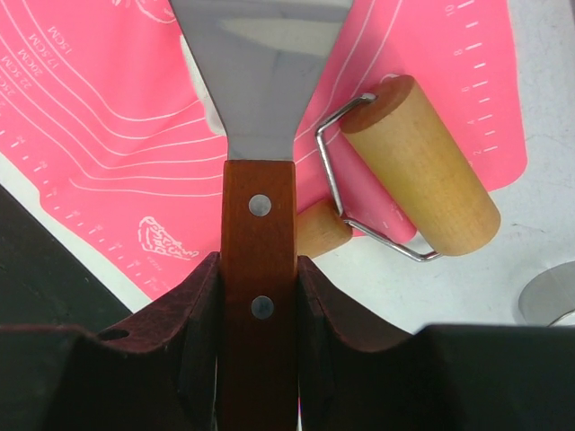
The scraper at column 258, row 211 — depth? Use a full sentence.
The distance between the camera and the scraper at column 258, row 211 comes out to 11.7 centimetres.
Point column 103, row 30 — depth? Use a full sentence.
The distance between the camera and point column 103, row 30 comes out to 19.1 centimetres.
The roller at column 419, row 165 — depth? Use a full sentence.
The distance between the camera and the roller at column 419, row 165 comes out to 18.4 centimetres.
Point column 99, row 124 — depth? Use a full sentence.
The distance between the camera and point column 99, row 124 comes out to 21.9 centimetres.
